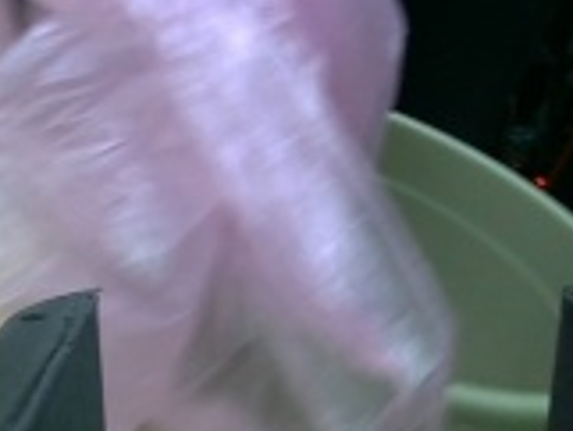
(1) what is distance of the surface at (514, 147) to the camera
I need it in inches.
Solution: The surface at (514, 147) appears at a camera distance of 81 inches.
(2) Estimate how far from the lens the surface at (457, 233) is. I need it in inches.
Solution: The z-distance from the camera to the surface at (457, 233) is 15 inches.
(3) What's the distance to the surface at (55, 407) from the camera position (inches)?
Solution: The estimated depth of the surface at (55, 407) from the camera is 3 inches.
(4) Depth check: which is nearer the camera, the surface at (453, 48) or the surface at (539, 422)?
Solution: Looking at the surface at (453, 48) and the surface at (539, 422), what sits nearer the lens is the surface at (539, 422).
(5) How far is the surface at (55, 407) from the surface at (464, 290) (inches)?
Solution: Measured point to point, the surface at (55, 407) and the surface at (464, 290) are 12 inches apart.
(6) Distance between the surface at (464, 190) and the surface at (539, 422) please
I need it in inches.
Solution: The surface at (539, 422) lies at a distance from the surface at (464, 190) of about 7 inches.
